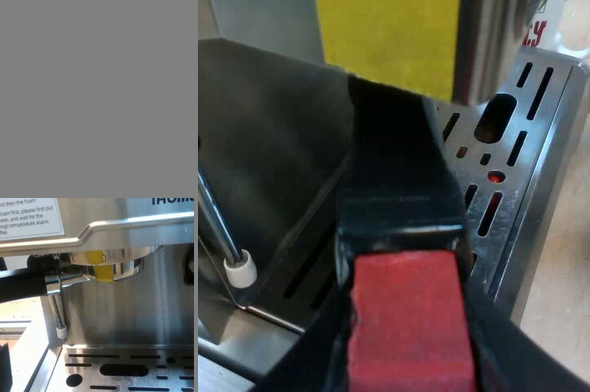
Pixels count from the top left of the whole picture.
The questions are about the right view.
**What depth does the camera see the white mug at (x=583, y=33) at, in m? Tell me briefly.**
Looking through the camera, the white mug at (x=583, y=33) is about 0.533 meters away.

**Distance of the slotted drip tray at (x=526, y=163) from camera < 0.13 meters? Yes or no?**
no

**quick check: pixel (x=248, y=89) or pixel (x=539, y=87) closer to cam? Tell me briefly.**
Of pixel (x=248, y=89) and pixel (x=539, y=87), the lower depth value goes to pixel (x=248, y=89).

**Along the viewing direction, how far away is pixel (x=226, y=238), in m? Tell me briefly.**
From the viewpoint of this photo, pixel (x=226, y=238) is 0.207 meters away.

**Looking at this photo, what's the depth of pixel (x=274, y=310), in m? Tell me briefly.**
Pixel (x=274, y=310) lies at roughly 0.242 meters from the camera.

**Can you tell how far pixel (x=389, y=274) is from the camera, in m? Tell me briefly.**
Pixel (x=389, y=274) lies at roughly 0.089 meters from the camera.

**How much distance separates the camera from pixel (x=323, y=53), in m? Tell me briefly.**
Pixel (x=323, y=53) has a depth from the camera of 0.094 meters.

